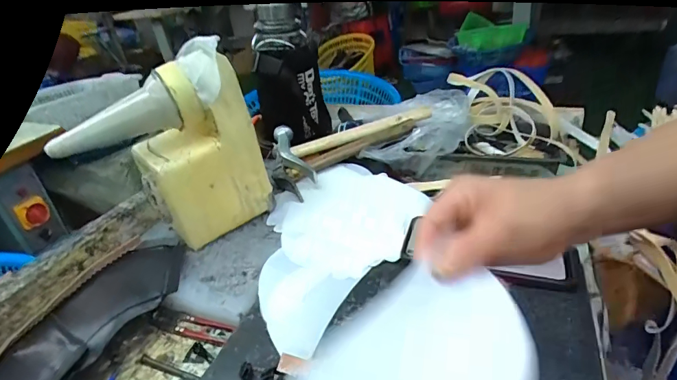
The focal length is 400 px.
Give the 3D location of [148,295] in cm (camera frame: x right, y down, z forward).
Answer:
(-19.8, 11.1, 42.1)

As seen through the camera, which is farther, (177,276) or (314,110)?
(314,110)

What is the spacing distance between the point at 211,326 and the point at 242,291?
0.049m

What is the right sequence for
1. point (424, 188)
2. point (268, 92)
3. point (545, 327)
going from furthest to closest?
point (268, 92) → point (424, 188) → point (545, 327)

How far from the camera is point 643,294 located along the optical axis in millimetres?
492

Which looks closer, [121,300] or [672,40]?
[121,300]

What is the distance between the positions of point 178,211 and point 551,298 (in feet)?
1.298

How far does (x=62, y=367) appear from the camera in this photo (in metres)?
0.356

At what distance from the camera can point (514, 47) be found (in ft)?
6.519

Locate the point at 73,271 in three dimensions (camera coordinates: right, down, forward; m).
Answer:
(-0.297, 0.092, 0.453)

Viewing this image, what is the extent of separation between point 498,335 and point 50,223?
48.78 inches

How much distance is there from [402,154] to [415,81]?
1939mm

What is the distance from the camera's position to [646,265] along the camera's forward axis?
0.553 meters

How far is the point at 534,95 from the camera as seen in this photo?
0.601 m

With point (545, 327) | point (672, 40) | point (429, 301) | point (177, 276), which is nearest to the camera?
point (429, 301)

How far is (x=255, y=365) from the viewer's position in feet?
1.131

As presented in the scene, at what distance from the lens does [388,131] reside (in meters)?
0.588

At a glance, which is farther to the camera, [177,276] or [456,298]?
[177,276]

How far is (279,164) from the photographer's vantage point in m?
0.609

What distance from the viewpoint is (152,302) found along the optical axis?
0.417m

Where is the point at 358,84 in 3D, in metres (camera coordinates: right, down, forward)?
(0.066, -0.345, 1.312)

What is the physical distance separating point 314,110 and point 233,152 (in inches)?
10.23

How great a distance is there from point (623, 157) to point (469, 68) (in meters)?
2.182
